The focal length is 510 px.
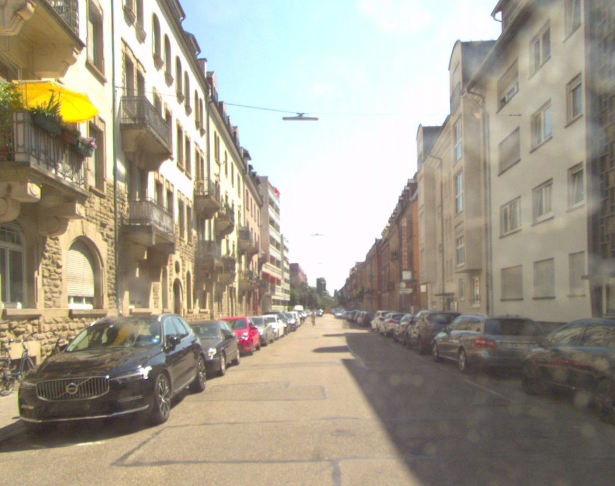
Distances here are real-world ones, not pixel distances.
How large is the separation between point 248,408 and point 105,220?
1028cm

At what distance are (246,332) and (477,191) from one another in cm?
1396

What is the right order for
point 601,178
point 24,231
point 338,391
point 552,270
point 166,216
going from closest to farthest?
point 338,391, point 24,231, point 601,178, point 552,270, point 166,216

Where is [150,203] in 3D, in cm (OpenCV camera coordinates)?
(-627, -147, 2119)

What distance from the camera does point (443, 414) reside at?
24.2 feet

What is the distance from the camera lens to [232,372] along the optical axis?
13.9 m

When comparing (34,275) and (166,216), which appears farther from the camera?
(166,216)

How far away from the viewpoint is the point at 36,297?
12.3 meters

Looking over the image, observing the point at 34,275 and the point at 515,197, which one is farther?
the point at 515,197

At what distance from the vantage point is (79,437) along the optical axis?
23.7 ft

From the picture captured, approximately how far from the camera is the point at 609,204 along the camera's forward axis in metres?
14.5

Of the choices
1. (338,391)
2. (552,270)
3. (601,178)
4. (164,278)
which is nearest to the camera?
(338,391)

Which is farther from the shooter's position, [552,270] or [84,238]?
[552,270]

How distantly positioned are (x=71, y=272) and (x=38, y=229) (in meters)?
2.29

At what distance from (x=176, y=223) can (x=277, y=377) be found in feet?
46.6

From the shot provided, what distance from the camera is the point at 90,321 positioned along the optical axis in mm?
14844

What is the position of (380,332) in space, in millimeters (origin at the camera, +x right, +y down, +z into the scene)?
(4771, 5833, 31941)

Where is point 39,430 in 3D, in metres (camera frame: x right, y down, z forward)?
(-3.51, 2.48, 6.52)

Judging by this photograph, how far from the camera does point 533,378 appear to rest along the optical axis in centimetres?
860

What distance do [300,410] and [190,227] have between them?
21179 mm

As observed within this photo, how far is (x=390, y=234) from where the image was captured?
6875 centimetres

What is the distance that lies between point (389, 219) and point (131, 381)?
6502cm

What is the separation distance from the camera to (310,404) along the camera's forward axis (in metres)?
8.54
